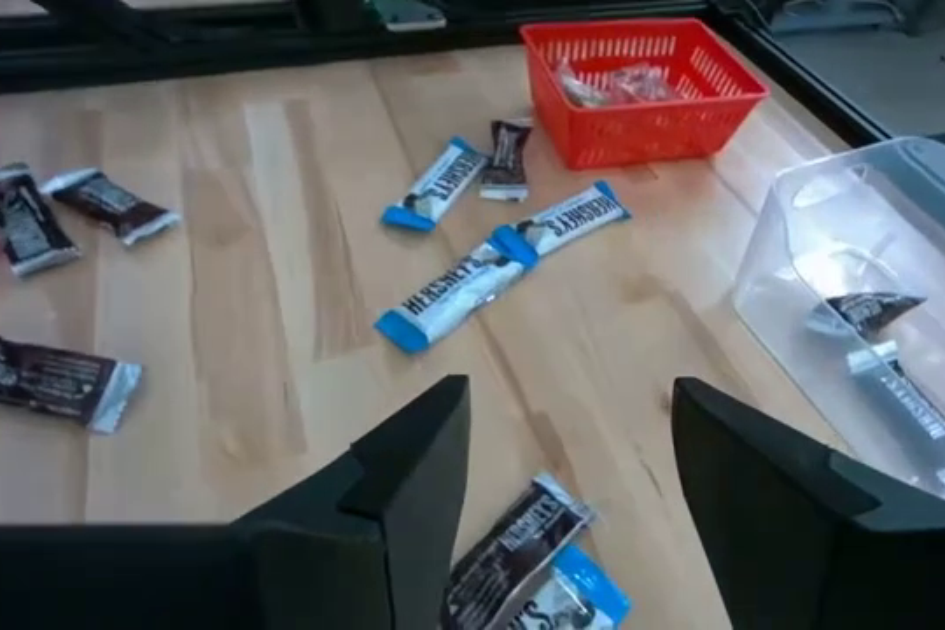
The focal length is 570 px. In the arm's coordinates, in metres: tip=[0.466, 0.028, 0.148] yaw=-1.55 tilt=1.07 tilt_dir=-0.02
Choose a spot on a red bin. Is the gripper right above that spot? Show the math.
Red bin: at (636, 132)
Spot straight below the gripper: (534, 603)
Error right in the picture ≈ 0.068 m
Error up in the picture ≈ 0.286 m
Picture right, in the arm's axes = (cos(yaw), sin(yaw)) = (cos(-1.55), sin(-1.55)) = (0.021, -1.000)
Picture up, in the arm's axes = (-sin(yaw), cos(yaw)) = (1.000, 0.021)
Move = error right × picture right + error up × picture up = 0.068 × (0.021, -1.000) + 0.286 × (1.000, 0.021) = (0.287, -0.062) m
Target = tip + move = (0.466, 0.028) + (0.287, -0.062) = (0.753, -0.034) m
Distance to move = √(0.287² + (-0.062)²) = 0.294 m
Lined up (within 0.02 m)? 0.294 ≥ 0.02, so no
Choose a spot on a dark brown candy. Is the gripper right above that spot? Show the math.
Dark brown candy: at (72, 385)
Spot straight below the gripper: (534, 603)
Error right in the picture ≈ -0.205 m
Error up in the picture ≈ 0.081 m
Picture right, in the arm's axes = (cos(yaw), sin(yaw)) = (cos(-1.55), sin(-1.55)) = (0.021, -1.000)
Picture up, in the arm's axes = (-sin(yaw), cos(yaw)) = (1.000, 0.021)
Move = error right × picture right + error up × picture up = -0.205 × (0.021, -1.000) + 0.081 × (1.000, 0.021) = (0.077, 0.207) m
Target = tip + move = (0.466, 0.028) + (0.077, 0.207) = (0.543, 0.235) m
Distance to move = √(0.077² + 0.207²) = 0.221 m
Lined up (within 0.02 m)? 0.221 ≥ 0.02, so no
